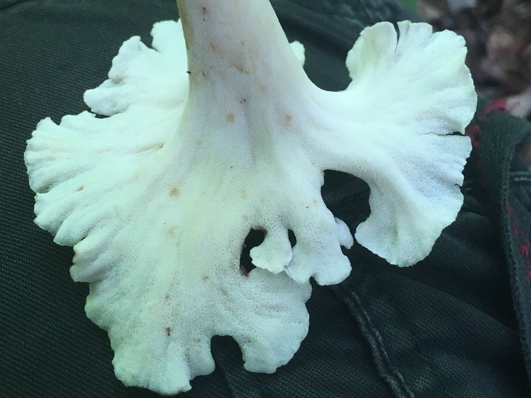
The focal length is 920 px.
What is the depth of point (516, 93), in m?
0.45
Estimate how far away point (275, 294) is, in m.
0.20
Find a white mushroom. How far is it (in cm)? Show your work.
Location: (239, 159)
Edges: (121, 379), (338, 9)
Size in the image = √((338 − 121)² + (379 − 9)²) = 429 px
Real size ≈ 9.7 cm
Depth = focal length × real size / size in the image = 920 × 9.7 / 429 = 20.8 cm
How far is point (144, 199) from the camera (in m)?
0.21
